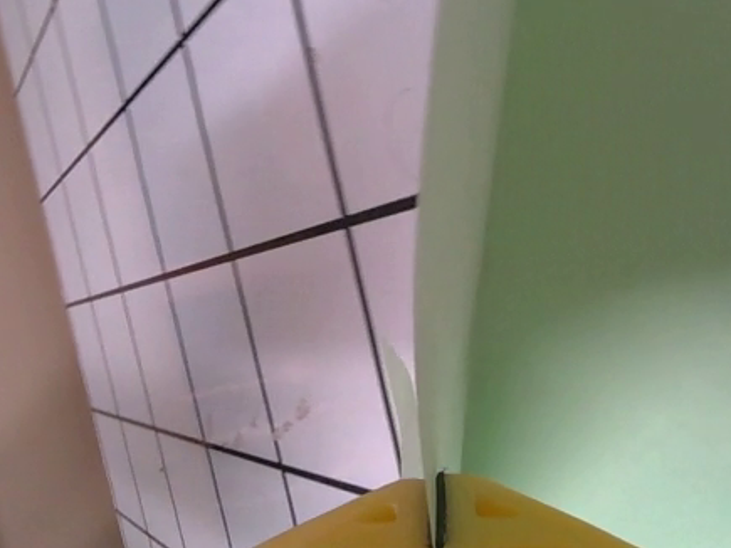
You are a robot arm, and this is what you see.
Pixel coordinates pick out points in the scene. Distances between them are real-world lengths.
- how far between pixel (424, 2) and pixel (715, 437)
No need to be exact. Say it as you would aloud.
- one hundred twenty-seven millimetres
- Tell me the distance from the camera to pixel (715, 437). No need to be exact. Say it as you would aloud.
- one hundred twenty-six millimetres
- What's the distance to pixel (19, 543) from the camera position? No need to be exact. Say it as you would aloud.
- six hundred fifty-five millimetres
- Tell me the distance from the viewpoint to pixel (488, 394). No need to be exact. Say it as you would aloud.
- one hundred seventy-four millimetres
- Where along the depth axis is pixel (597, 343), counting from the camera? No need to be exact. Say it as you would aloud.
- one hundred forty-five millimetres
